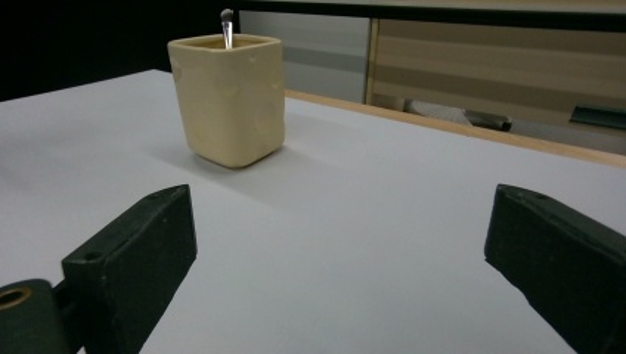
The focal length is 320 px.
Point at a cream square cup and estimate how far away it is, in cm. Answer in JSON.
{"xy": [229, 83], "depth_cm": 25.9}
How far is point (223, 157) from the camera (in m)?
0.294
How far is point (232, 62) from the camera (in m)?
0.252
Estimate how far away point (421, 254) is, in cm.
21.2
